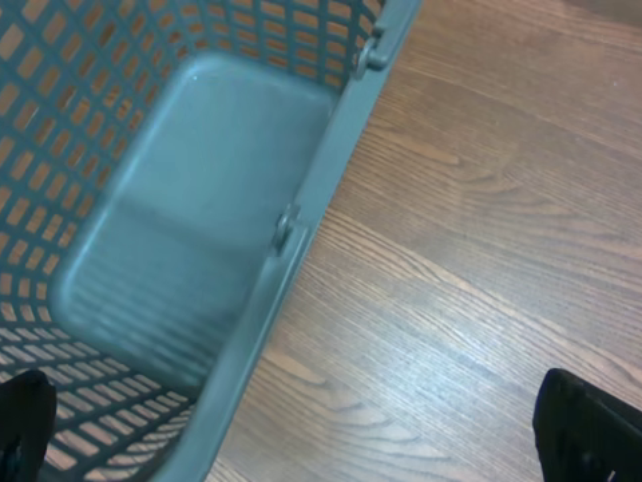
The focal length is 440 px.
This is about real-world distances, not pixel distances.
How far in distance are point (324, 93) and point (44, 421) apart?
18.72 inches

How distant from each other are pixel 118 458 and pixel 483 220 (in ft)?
1.344

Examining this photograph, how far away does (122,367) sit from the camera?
40.4 centimetres

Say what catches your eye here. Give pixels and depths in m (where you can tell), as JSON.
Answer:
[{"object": "grey mesh basket", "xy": [189, 241]}, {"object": "bare wooden table", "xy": [496, 201], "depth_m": 0.491}]

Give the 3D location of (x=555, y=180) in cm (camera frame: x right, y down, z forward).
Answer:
(25.6, -6.7, 49.7)

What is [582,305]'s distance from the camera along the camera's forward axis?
458 mm

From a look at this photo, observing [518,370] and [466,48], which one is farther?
[466,48]

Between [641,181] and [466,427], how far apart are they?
1.066 ft

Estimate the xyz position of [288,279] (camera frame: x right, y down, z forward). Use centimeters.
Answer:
(-1.5, 1.7, 19.0)

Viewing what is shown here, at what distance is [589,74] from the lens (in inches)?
20.98

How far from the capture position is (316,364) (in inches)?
17.56

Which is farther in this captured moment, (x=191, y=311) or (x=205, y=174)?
(x=205, y=174)

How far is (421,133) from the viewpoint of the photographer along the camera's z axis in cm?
51.6

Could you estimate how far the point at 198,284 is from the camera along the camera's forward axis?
45.0 cm

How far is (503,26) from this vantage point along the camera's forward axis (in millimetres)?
555

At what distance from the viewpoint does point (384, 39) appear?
0.708 ft

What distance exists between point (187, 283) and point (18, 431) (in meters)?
0.394

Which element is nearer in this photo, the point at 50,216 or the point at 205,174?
the point at 50,216
